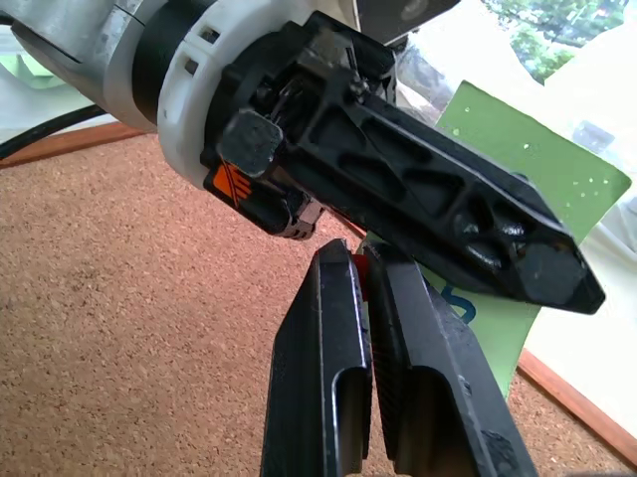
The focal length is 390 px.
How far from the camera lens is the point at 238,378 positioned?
0.616ft

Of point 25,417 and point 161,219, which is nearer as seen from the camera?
point 25,417

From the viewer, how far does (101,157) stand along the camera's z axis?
257mm

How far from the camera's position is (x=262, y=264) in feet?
0.79

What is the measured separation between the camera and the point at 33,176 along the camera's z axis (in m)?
0.23

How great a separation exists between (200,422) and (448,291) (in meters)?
0.13

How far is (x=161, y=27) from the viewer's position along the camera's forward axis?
99mm

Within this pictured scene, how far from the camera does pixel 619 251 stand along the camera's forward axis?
325mm

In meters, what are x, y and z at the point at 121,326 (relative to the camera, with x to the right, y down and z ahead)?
(-0.092, 0.043, 0.187)

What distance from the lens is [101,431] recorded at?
156mm

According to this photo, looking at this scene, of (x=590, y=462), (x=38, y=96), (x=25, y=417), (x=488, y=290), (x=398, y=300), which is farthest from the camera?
(x=38, y=96)

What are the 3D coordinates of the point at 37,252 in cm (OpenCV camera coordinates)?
(-14.1, 0.8, 19.8)

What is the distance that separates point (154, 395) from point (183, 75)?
13.8cm

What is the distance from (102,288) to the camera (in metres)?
0.20

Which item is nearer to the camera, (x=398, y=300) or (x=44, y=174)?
(x=398, y=300)

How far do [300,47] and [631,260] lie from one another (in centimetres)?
35.7

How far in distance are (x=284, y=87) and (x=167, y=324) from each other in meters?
0.14
